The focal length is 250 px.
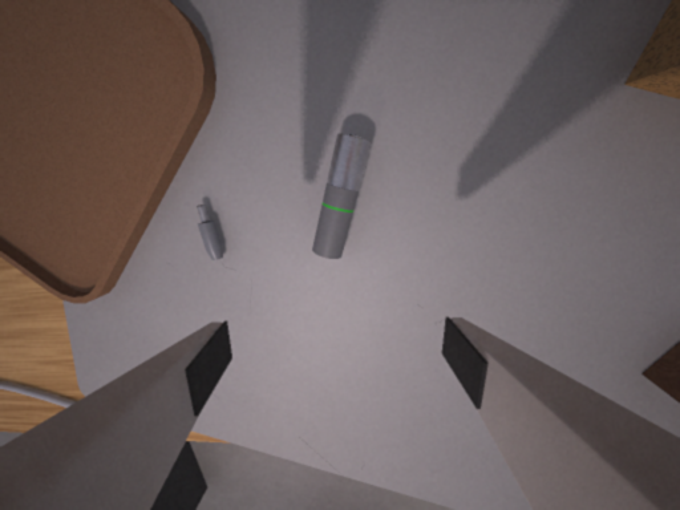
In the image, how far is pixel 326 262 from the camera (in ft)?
0.542

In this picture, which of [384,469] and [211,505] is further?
[211,505]

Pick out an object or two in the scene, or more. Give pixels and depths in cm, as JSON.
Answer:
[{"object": "plug", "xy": [210, 234], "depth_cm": 16.0}, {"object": "battery", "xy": [340, 194], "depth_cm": 13.2}]

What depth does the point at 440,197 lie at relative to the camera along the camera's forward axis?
14.4cm

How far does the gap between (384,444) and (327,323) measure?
11.9 centimetres

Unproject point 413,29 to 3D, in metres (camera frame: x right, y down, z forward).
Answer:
(0.035, -0.108, 0.122)

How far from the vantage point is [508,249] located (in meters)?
0.147

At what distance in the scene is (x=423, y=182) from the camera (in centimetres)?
14.2

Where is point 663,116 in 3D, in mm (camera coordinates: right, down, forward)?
(152, -65, 119)

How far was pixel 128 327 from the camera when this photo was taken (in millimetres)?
206

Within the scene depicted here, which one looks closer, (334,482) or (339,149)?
(339,149)

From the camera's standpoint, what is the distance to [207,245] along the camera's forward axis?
161 millimetres

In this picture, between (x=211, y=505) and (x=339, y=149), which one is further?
(x=211, y=505)

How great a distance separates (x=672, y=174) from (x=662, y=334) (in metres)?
0.094

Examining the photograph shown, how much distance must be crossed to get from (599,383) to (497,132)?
174 mm

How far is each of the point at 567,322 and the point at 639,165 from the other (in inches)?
3.58

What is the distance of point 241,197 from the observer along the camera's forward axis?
159 mm

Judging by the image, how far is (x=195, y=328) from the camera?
19.7 cm
